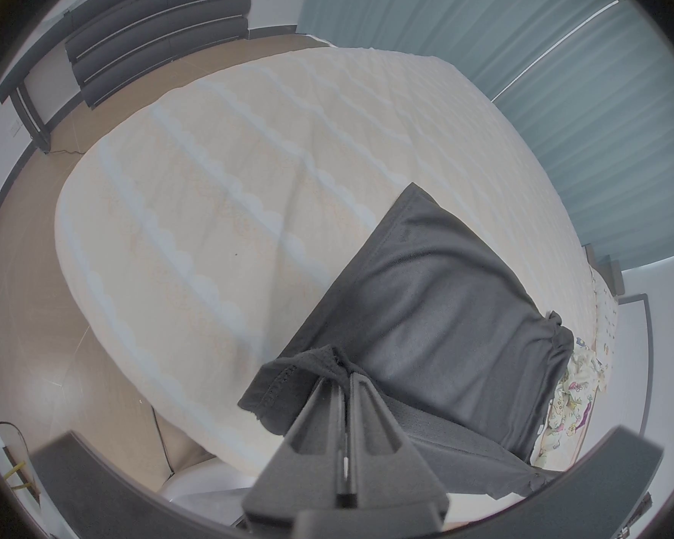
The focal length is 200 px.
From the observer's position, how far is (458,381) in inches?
6.89

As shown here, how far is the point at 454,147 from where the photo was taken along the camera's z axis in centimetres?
30.5

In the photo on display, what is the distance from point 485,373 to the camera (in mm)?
191

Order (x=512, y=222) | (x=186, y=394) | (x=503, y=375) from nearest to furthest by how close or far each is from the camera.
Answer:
(x=186, y=394), (x=503, y=375), (x=512, y=222)

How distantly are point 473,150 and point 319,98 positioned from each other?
33.3 centimetres

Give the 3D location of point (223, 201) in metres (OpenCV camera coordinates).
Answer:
(-0.102, -0.061, 0.158)

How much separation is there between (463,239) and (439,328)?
0.383ft

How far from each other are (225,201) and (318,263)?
10.1cm

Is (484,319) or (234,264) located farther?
(484,319)

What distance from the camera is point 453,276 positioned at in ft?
0.671

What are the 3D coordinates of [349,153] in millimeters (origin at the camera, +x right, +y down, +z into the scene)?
(14, -140, 218)

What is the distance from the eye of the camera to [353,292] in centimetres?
16.9

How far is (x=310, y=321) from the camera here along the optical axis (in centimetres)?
15.5

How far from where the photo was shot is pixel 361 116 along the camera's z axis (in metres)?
0.248

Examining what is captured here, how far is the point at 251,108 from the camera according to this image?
0.191 meters

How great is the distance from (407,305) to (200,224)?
0.198 meters

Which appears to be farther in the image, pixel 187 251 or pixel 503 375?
pixel 503 375

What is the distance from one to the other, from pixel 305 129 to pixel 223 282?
0.648ft

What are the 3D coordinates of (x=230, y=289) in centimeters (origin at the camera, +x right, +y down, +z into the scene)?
(-8.3, 1.5, 14.3)

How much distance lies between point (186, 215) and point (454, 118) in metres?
0.561

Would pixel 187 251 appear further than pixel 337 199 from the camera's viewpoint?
No

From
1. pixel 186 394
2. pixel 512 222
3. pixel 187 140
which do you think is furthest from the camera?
pixel 512 222

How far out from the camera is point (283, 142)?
0.637ft
